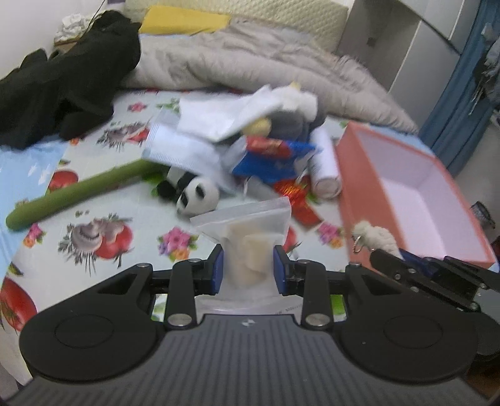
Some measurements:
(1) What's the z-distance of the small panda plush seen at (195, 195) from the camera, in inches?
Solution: 12.5in
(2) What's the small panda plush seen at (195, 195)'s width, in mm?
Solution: 61mm
